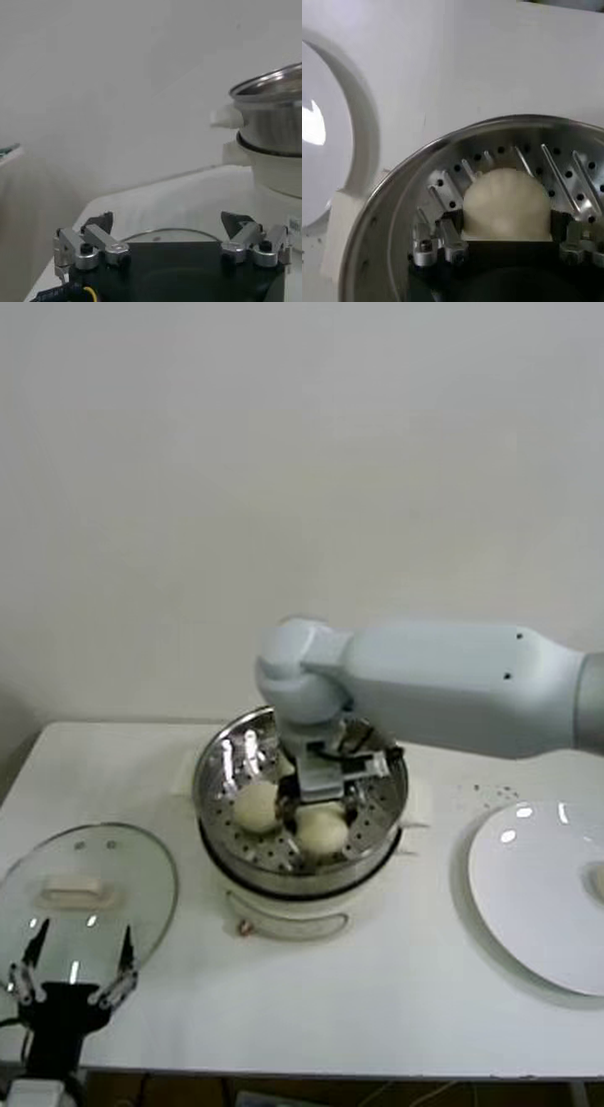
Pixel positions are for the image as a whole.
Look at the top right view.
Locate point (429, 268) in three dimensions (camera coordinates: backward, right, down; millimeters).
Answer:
(-146, -12, 62)

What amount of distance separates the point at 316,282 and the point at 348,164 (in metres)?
0.233

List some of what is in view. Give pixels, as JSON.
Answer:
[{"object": "bun", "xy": [505, 205]}]

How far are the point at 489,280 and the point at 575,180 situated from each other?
157mm

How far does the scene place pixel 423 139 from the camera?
42.0 centimetres

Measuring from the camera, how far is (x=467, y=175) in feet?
0.871

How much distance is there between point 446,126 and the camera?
0.410 metres

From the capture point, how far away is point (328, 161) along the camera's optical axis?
1.486ft

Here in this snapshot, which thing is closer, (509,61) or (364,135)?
(509,61)

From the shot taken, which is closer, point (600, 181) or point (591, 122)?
point (600, 181)

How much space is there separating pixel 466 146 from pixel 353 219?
0.375ft

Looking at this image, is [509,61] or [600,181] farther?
[509,61]

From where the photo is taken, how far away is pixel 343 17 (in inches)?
16.44

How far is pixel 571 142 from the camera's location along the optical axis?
0.238 m

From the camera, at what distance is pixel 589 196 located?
0.242 m

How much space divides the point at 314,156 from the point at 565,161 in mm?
389

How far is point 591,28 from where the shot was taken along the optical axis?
0.347 meters

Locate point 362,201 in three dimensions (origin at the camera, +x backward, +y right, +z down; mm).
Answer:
(-239, -75, 42)
